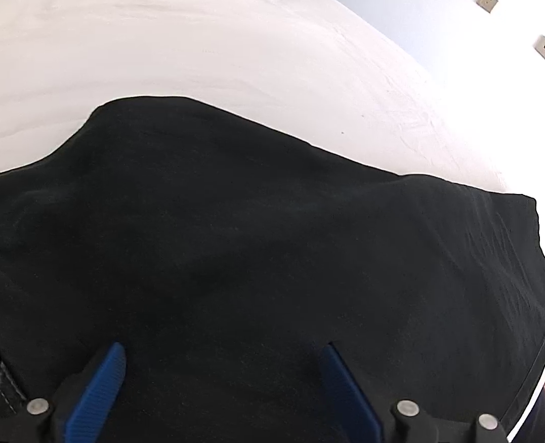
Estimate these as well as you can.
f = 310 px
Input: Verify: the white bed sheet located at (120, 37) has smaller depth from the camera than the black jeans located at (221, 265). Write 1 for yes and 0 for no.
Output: 0
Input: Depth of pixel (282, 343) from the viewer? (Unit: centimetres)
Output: Looking through the camera, pixel (282, 343) is about 14.3 centimetres away.
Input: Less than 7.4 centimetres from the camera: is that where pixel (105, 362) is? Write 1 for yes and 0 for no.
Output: 0
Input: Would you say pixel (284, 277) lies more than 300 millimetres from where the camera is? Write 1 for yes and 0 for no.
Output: 0
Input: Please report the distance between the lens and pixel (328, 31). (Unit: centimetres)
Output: The range from the camera to pixel (328, 31) is 48.1 centimetres.
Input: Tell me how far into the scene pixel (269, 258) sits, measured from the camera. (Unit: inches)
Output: The distance from the camera to pixel (269, 258) is 6.5 inches.
